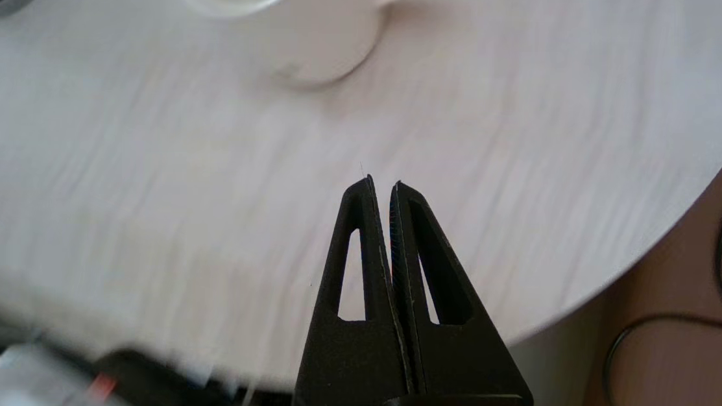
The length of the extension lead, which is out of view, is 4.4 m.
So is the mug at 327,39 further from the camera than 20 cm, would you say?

Yes

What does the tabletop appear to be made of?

The tabletop appears to be made of wood or a wood-effect laminate.

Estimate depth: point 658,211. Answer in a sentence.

Measured from the camera, point 658,211 is 21 cm away.

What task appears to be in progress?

Possibly reaching towards a mug

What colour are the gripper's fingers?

The gripper's fingers are black.

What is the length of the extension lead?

4.4 m

